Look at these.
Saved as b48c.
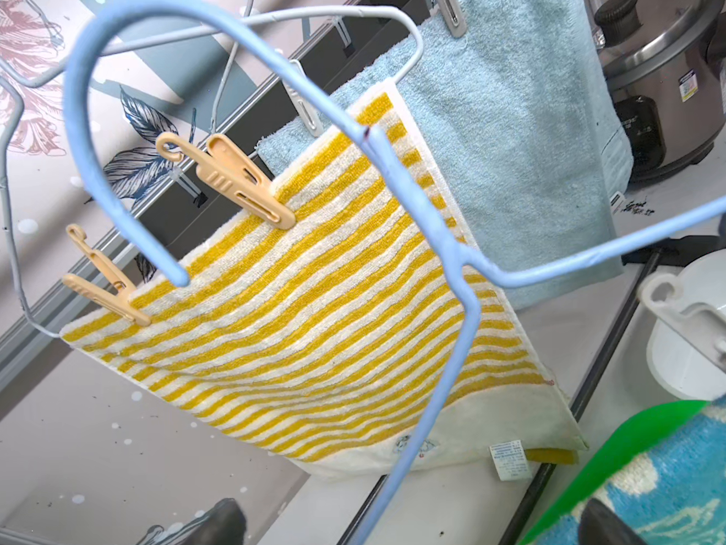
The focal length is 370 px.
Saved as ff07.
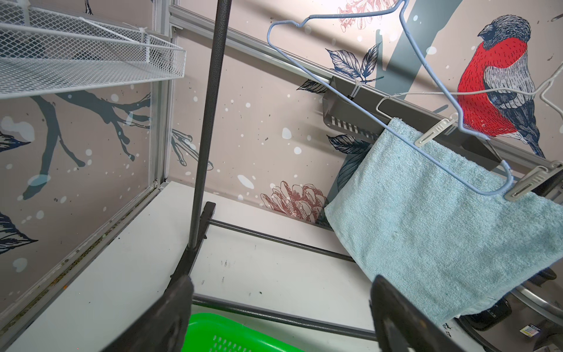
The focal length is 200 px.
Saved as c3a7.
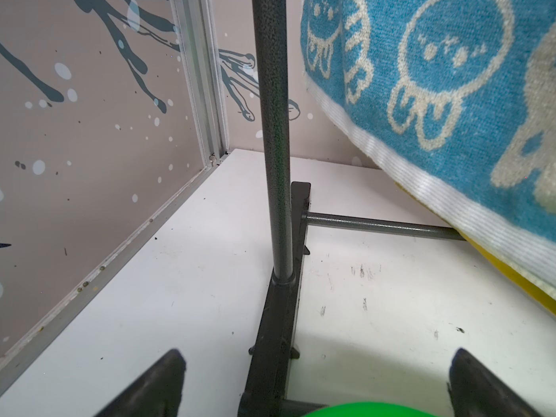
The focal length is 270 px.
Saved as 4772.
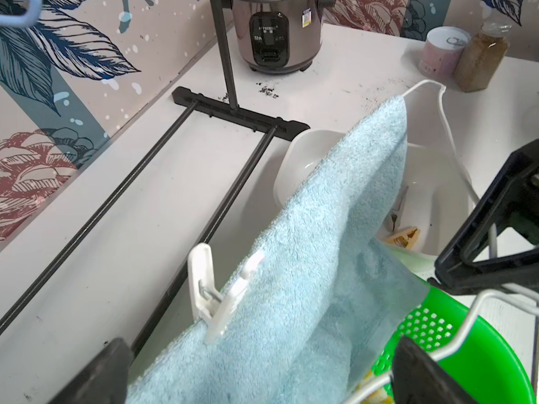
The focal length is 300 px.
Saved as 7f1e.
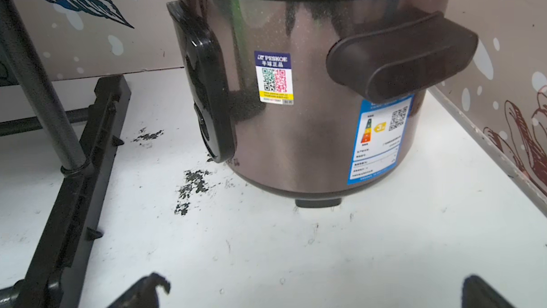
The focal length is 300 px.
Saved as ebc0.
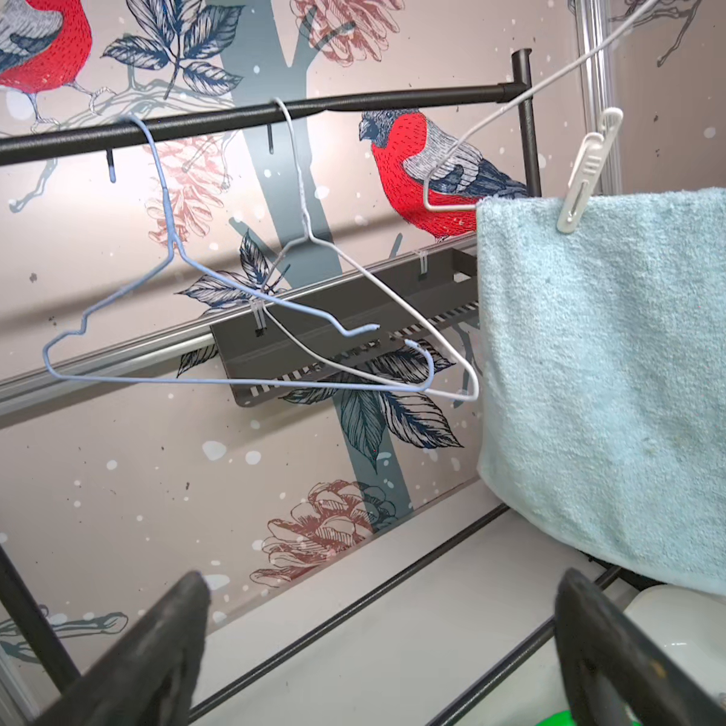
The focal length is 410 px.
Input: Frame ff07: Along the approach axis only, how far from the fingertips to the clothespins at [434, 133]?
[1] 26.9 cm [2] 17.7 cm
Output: 1
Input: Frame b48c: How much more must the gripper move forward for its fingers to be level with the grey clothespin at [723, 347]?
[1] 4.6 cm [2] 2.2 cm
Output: 1
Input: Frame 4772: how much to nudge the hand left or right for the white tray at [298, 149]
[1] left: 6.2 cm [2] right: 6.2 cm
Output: 2
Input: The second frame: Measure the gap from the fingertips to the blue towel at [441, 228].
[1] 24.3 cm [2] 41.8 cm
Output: 2
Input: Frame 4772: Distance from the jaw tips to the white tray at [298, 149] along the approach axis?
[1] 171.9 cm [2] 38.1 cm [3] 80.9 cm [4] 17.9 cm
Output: 2
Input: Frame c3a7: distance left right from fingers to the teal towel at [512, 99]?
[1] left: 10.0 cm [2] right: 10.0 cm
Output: 2
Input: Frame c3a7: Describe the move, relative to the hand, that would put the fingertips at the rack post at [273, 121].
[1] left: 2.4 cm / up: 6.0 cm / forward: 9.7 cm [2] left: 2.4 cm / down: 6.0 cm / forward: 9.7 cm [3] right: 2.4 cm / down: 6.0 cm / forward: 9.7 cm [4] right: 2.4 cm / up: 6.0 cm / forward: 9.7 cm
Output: 1
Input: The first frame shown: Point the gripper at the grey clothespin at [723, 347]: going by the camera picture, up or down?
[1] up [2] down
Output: 1
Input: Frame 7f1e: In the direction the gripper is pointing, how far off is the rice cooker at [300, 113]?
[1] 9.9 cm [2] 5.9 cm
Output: 1
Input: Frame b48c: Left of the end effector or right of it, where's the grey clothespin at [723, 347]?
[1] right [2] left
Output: 1
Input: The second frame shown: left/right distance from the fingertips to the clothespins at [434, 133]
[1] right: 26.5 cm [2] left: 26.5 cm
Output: 1
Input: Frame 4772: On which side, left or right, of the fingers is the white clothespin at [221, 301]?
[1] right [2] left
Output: 2
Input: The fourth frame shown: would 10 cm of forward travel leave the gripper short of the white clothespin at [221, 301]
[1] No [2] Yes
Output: 1
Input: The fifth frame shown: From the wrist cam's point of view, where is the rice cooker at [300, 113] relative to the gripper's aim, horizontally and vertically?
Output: Left: 0.7 cm / up: 1.0 cm
